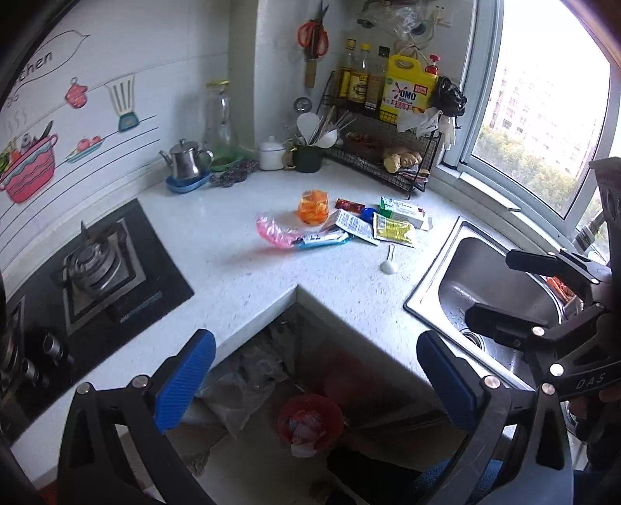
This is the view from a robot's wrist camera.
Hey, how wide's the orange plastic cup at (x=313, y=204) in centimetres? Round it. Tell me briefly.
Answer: Looks like 6 cm.
